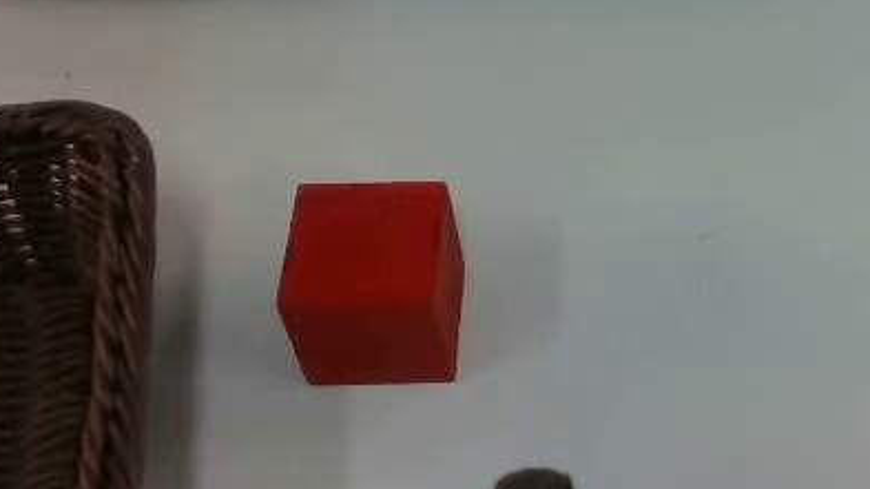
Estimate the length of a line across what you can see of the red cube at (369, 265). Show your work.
Actual size ~ 6.5 cm
Endpoints: (368, 185), (372, 382)
Size in pixels = sqrt((372 - 368)**2 + (382 - 185)**2) = 197 px
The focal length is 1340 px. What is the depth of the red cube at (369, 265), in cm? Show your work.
Depth = focal length * actual size / size in pixels = 1340 * 6.5 / 197 = 44.2 cm
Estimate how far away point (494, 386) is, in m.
0.443
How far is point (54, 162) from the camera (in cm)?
44.6
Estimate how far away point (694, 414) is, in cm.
43.3
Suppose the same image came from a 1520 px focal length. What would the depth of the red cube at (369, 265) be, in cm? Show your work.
Depth = focal length * actual size / size in pixels = 1520 * 6.5 / 197 = 50.2 cm
